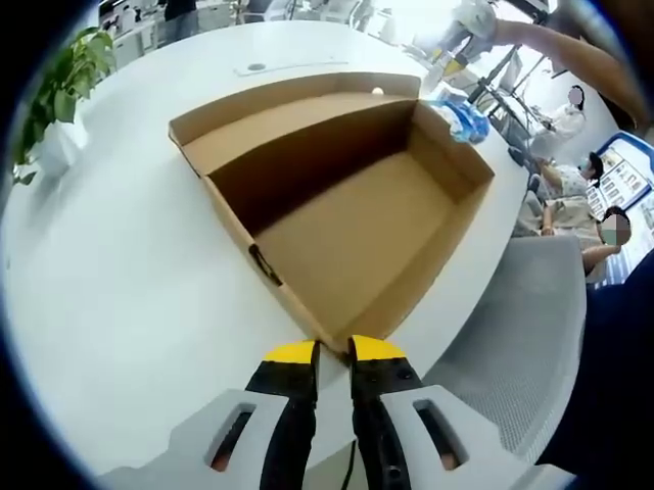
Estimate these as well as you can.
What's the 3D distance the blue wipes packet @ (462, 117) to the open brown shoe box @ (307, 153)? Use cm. 43.7 cm
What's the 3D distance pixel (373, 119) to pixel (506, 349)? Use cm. 33.1 cm
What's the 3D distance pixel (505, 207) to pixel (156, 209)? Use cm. 60.6 cm
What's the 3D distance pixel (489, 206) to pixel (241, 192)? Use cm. 41.9 cm
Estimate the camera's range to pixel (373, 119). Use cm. 21.8 cm
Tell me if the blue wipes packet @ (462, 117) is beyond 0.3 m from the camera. Yes
